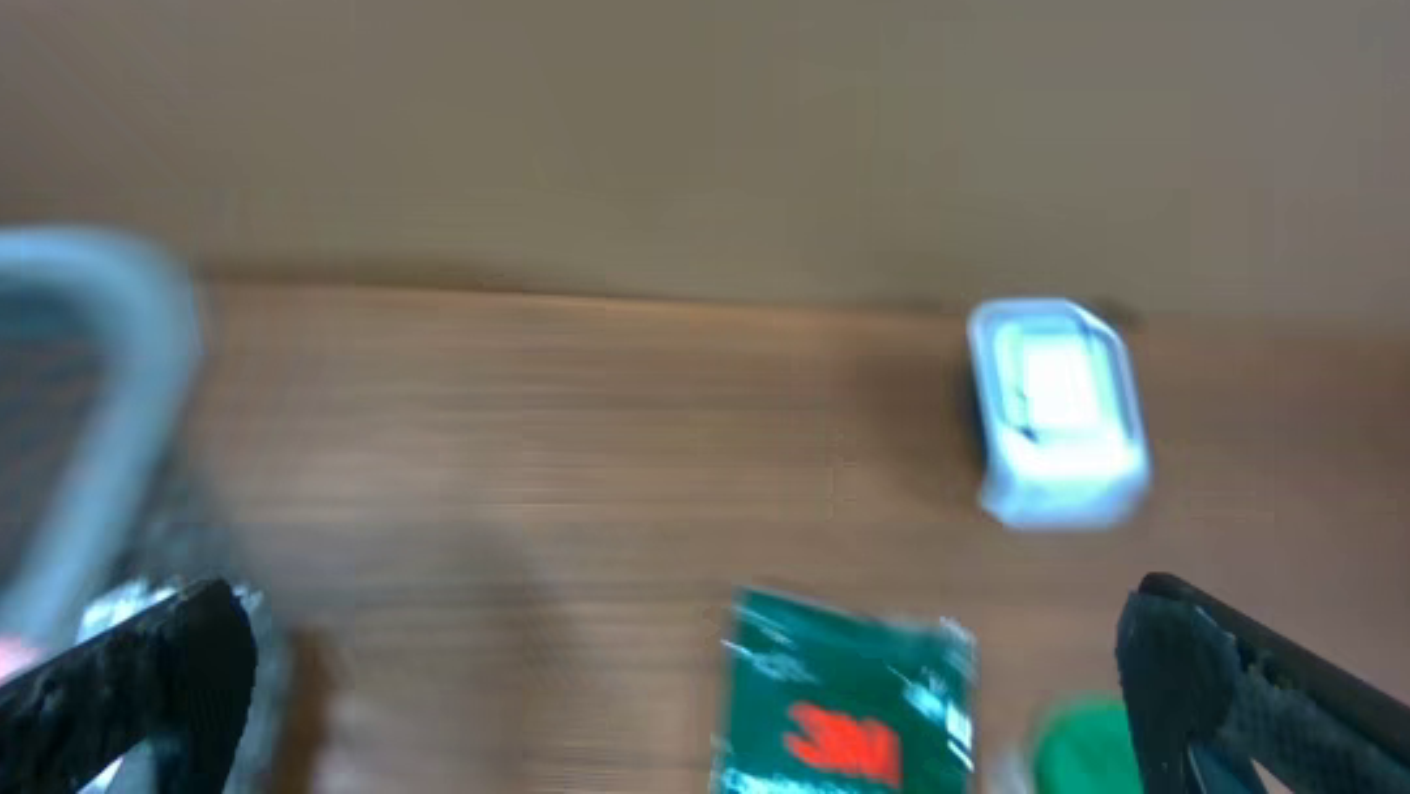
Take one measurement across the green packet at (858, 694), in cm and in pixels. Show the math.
Real span ≈ 14.1 cm
Opposite edges: (729, 691), (969, 698)
Apparent span = √((969 - 729)² + (698 - 691)²) = 240 px
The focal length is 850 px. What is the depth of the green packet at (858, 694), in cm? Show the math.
Depth = focal length × real span / apparent span = 850 × 14.1 / 240 = 49.9 cm
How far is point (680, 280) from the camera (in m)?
0.660
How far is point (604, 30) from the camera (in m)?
0.489
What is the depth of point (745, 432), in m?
0.599
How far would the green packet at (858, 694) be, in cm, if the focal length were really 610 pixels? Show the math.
Depth = focal length × real span / apparent span = 610 × 14.1 / 240 = 35.8 cm
